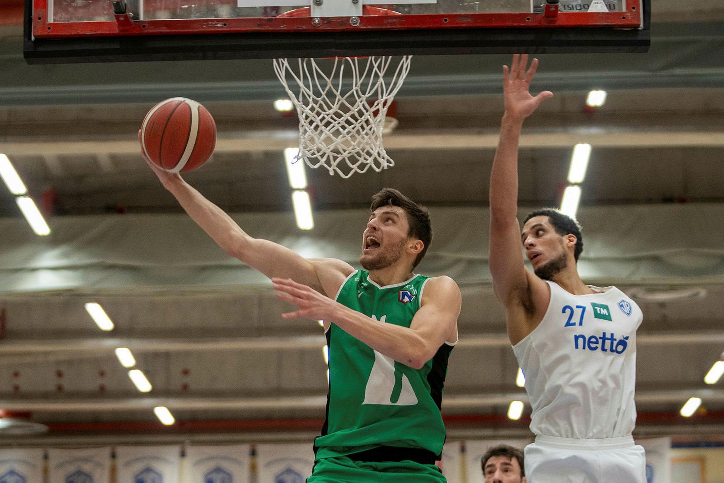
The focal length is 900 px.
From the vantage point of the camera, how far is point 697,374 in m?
16.1

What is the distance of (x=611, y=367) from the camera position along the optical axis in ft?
13.7

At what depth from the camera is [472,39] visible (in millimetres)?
4293

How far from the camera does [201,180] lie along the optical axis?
1255cm

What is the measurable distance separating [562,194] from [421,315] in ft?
28.1

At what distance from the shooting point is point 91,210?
42.3 ft

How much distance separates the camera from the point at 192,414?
18109mm

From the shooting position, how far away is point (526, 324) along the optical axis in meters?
4.33

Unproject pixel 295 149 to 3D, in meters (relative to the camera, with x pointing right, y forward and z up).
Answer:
(-0.73, 9.83, 1.01)

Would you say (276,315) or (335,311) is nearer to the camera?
(335,311)

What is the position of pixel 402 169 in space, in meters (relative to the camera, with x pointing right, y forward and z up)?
(0.57, 12.72, 1.02)

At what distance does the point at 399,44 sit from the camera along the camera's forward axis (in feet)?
14.1

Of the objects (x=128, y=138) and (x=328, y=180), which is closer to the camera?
(x=128, y=138)

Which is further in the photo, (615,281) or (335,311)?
(615,281)

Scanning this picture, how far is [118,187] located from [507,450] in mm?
8257

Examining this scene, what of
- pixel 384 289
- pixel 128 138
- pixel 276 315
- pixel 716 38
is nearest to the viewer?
pixel 384 289

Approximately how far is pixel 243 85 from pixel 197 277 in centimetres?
333

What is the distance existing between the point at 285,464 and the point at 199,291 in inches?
263

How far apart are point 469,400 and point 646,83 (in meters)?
9.03

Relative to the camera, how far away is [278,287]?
3.38 meters

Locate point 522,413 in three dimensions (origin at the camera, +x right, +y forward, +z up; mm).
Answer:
(3096, 17406, -3322)

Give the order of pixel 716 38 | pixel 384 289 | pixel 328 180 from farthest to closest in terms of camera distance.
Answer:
pixel 328 180 > pixel 716 38 > pixel 384 289

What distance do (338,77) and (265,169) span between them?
5503 millimetres
